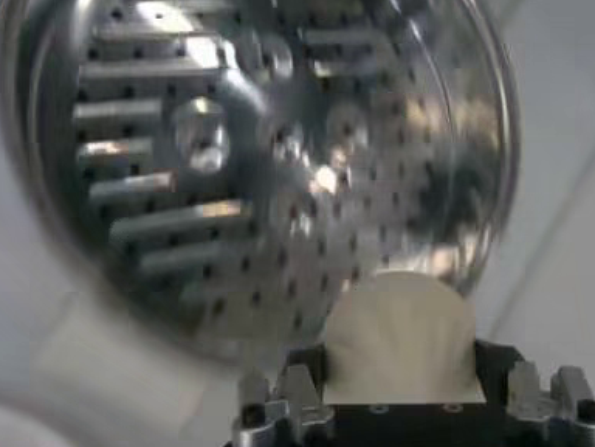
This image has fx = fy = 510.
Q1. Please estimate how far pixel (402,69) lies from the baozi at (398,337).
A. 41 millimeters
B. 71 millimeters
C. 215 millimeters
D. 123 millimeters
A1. C. 215 millimeters

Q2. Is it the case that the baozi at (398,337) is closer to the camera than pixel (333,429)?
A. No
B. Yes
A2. A. No

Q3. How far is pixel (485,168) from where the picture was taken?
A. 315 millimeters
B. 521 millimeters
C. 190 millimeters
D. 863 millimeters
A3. A. 315 millimeters

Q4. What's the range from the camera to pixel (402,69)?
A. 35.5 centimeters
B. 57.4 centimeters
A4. A. 35.5 centimeters

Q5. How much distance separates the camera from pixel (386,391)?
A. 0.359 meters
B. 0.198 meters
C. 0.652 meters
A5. B. 0.198 meters

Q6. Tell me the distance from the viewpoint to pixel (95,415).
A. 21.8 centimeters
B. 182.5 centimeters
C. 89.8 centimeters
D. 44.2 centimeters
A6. D. 44.2 centimeters

